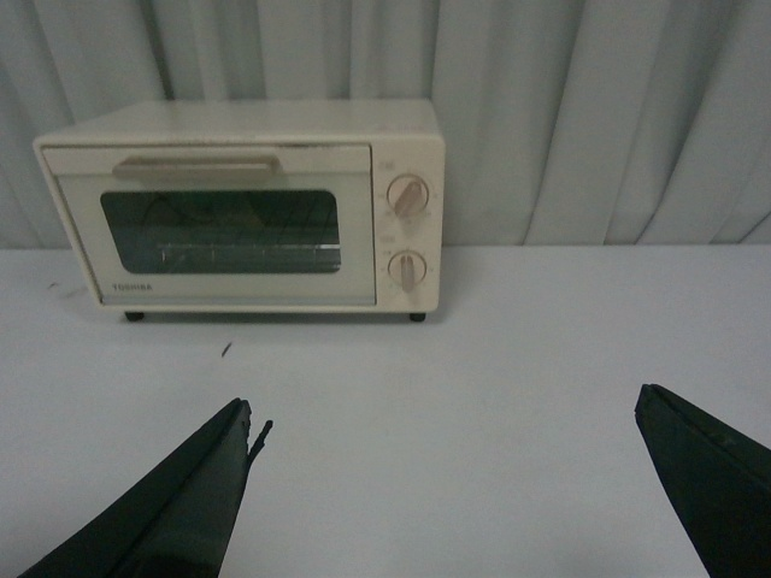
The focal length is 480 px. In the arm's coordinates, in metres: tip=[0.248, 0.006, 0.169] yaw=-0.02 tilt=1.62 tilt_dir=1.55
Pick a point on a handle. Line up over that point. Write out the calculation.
Handle: at (137, 167)
Going straight down, the gripper lands: below the picture
Error right in the picture: about -0.230 m
Error up in the picture: about 0.346 m
Picture right, in the arm's axes = (cos(yaw), sin(yaw)) = (cos(-0.02), sin(-0.02)) = (1.000, -0.020)
Picture up, in the arm's axes = (-sin(yaw), cos(yaw)) = (0.020, 1.000)
Move = error right * picture right + error up * picture up = -0.230 * (1.000, -0.020) + 0.346 * (0.020, 1.000) = (-0.223, 0.351) m
Goal = tip + move = (0.248, 0.006) + (-0.223, 0.351) = (0.025, 0.357) m
Distance to move = sqrt((-0.223)^2 + 0.351^2) = 0.416 m
Lined up before moving (within 0.02 m)? 0.416 >= 0.02, so no
